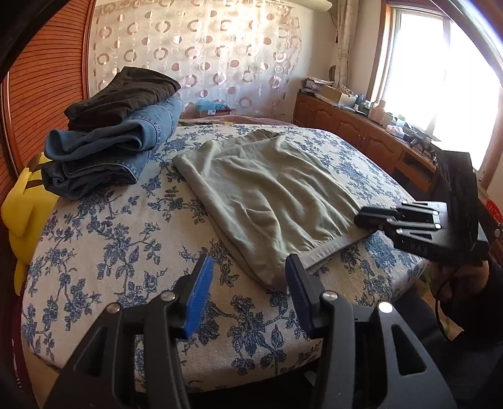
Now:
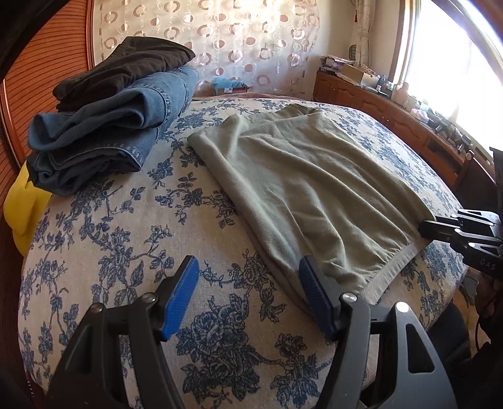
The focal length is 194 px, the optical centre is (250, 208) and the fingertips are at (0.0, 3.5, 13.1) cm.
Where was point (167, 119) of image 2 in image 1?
[157, 144]
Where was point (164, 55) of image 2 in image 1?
[155, 89]
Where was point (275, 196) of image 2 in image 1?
[235, 201]
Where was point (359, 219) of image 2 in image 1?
[298, 216]
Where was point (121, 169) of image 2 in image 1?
[120, 182]
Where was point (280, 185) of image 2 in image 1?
[239, 194]
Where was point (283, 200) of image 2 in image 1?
[241, 203]
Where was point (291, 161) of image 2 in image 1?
[250, 176]
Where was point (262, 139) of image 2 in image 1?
[230, 160]
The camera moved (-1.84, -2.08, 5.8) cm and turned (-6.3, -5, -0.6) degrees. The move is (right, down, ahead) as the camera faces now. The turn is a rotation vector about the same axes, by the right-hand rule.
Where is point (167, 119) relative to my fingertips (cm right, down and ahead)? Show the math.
Match in image 1: (157, 144)
Lens distortion: too large to triangulate
Depth by eye ≈ 16.7 cm
Right of the camera ≈ -8.4 cm
Down from the camera ≈ -9.0 cm
From the fingertips = (right, down, depth) − fingertips = (-8.4, -9.0, 16.7) − (0.0, 3.5, 13.1) = (-8.4, -12.5, 3.6) cm
Would closing now pinch that exact spot? no
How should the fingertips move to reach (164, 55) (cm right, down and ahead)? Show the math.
Match in image 1: (155, 89)
Lens distortion: too large to triangulate
Depth by eye ≈ 17.2 cm
Right of the camera ≈ -11.1 cm
Down from the camera ≈ -19.8 cm
From the fingertips = (right, down, depth) − fingertips = (-11.1, -19.8, 17.2) − (0.0, 3.5, 13.1) = (-11.1, -23.3, 4.1) cm
Would closing now pinch that exact spot? no
